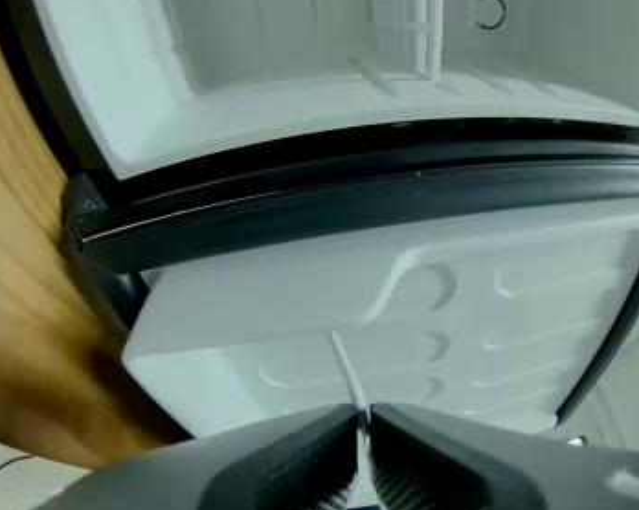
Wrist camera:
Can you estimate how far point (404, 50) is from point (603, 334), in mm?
Best guess: 343mm.

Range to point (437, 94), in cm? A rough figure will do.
Approximately 15cm.

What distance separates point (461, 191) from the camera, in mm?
I'd estimate 123mm.

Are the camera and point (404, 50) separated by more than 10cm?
yes

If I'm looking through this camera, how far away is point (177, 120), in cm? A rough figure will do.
Roughly 20cm from the viewpoint.

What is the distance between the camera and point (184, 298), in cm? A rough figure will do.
It's 13cm away.

